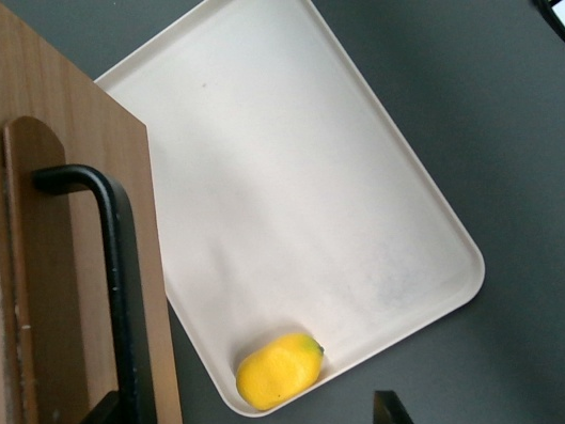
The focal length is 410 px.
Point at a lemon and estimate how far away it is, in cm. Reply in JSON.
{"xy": [278, 372], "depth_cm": 34.6}
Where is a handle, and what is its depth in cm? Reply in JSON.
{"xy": [125, 310], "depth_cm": 13.6}
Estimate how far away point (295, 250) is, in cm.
39.2
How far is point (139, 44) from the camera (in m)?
0.432
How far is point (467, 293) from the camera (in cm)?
35.9
